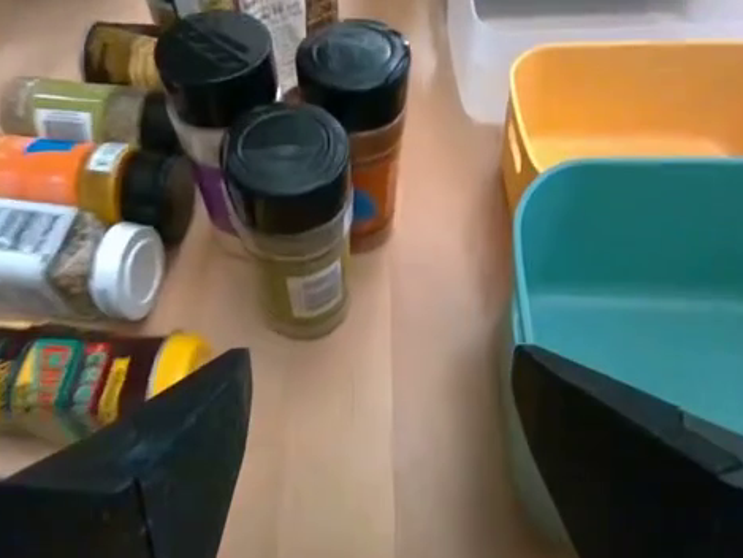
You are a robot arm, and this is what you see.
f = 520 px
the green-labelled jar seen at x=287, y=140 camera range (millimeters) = 171
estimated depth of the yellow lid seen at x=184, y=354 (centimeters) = 20
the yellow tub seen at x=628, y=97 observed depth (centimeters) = 28
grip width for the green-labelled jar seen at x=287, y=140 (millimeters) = 41
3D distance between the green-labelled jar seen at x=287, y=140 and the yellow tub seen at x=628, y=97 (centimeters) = 22
